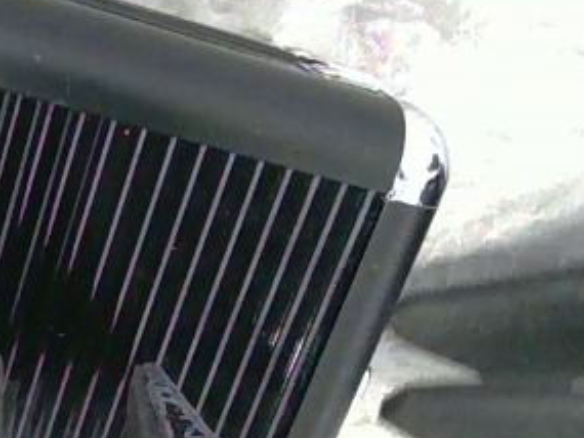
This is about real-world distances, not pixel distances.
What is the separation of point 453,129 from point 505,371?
60 millimetres

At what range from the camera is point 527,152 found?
0.242 m

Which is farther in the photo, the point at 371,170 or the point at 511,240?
the point at 511,240

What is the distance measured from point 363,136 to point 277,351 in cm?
4.0

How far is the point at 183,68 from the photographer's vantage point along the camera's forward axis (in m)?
0.140

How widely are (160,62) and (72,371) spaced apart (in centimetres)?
5.4

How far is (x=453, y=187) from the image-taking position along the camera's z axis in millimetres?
238

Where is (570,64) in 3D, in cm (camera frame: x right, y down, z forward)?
(6.6, -3.7, 23.7)

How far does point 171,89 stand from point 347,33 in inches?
3.36

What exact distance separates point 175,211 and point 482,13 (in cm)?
11.2

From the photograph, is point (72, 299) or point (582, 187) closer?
point (72, 299)

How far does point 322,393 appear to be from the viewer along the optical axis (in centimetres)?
16.3

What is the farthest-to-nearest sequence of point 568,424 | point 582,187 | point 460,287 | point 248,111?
point 582,187
point 460,287
point 568,424
point 248,111

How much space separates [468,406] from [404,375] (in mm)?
56

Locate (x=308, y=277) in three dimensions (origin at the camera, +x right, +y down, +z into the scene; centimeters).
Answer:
(0.2, 1.0, 15.5)

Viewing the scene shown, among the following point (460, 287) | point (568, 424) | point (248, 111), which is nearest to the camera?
point (248, 111)

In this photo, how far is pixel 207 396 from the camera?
0.515 feet

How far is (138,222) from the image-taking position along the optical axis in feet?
0.469

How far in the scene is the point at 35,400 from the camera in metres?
0.148

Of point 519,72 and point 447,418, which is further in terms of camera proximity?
point 519,72

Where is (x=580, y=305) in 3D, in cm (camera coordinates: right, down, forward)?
(6.3, 2.0, 21.5)

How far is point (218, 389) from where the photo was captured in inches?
6.18

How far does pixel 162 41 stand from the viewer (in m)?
0.139
